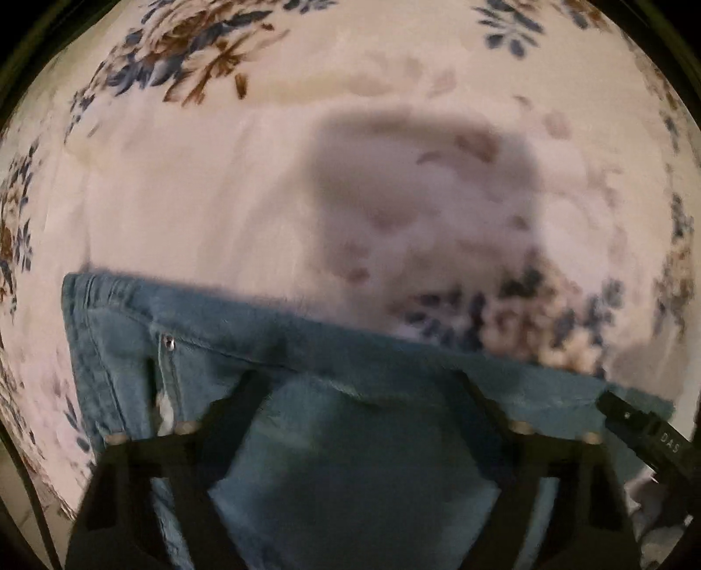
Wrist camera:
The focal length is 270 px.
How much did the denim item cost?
I can't tell the denim item's price from a photo.

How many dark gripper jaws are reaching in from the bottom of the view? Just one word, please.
Two

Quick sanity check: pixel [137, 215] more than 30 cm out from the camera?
No

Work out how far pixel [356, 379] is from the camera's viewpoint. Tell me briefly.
In this image, the depth of pixel [356, 379] is roughly 11 cm.

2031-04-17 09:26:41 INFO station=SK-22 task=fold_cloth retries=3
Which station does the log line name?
Station SK-22

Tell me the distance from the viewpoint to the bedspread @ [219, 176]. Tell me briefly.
The depth of the bedspread @ [219, 176] is 12 cm.

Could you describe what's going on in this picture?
A piece of blue denim, which looks like a garment, is lying on pale fabric with a blue and brown flower pattern. Dark gripper jaws reach in from the bottom of the view, and a soft shadow falls across the fabric. A black part marked with the letters DAS is visible at the right.

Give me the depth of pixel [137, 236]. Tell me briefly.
Along the camera's viewing axis, pixel [137, 236] is 12 cm out.

